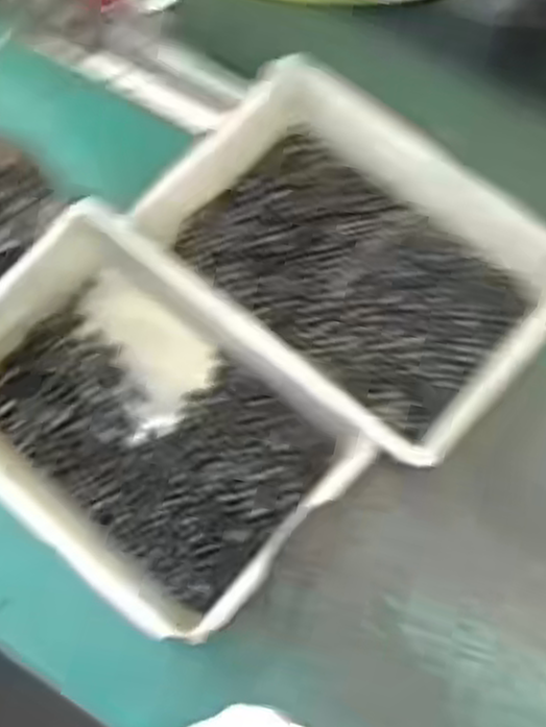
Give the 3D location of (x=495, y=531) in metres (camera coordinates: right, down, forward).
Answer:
(0.116, 0.087, 0.436)

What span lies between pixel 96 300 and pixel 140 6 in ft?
0.646

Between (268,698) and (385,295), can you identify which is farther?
(385,295)

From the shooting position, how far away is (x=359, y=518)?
44.3cm

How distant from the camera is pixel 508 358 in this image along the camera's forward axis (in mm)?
404

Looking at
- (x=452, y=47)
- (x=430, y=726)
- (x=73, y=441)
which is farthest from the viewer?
(x=452, y=47)

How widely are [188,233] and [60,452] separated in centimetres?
14.0

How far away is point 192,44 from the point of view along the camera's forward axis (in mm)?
534

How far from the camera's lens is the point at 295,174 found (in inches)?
19.42

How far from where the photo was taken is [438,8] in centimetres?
52.6

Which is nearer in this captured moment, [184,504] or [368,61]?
[184,504]

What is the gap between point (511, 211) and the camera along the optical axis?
44.2 centimetres

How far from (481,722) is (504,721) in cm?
1.1

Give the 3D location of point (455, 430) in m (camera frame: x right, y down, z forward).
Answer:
(0.087, 0.031, 0.397)

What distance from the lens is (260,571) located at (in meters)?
0.391

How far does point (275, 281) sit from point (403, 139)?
105 mm

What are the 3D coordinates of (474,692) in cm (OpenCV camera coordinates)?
(9.8, 15.8, 40.7)

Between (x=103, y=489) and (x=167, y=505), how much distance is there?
3.5 cm

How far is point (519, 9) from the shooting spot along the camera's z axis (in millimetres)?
511

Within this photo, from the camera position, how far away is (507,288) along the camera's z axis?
0.450m

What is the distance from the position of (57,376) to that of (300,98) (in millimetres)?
205

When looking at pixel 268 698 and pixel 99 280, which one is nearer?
pixel 268 698

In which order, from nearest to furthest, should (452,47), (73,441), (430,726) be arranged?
(430,726) < (73,441) < (452,47)
